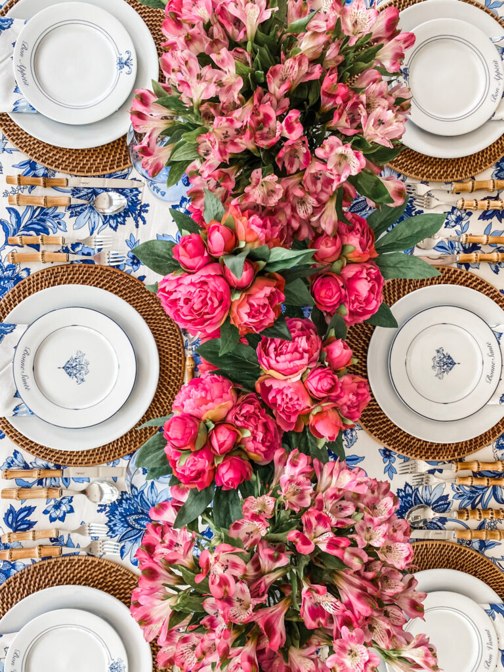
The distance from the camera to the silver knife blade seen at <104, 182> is 119.6 centimeters.
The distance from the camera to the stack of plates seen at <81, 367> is 118.2 centimeters.
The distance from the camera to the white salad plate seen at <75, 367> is 118.1 centimeters.
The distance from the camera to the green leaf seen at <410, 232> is 82.3 centimeters.
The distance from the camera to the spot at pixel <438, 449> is 120.4 centimeters.
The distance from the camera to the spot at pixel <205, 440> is 74.4 centimeters.
